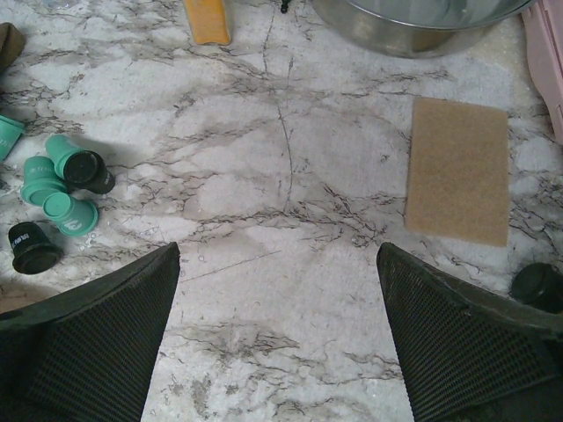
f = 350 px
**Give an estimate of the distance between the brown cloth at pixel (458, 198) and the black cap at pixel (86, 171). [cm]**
About 34.9 centimeters

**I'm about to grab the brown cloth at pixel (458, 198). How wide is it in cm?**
About 9.9 centimeters

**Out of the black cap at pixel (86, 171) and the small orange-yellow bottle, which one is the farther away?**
The small orange-yellow bottle

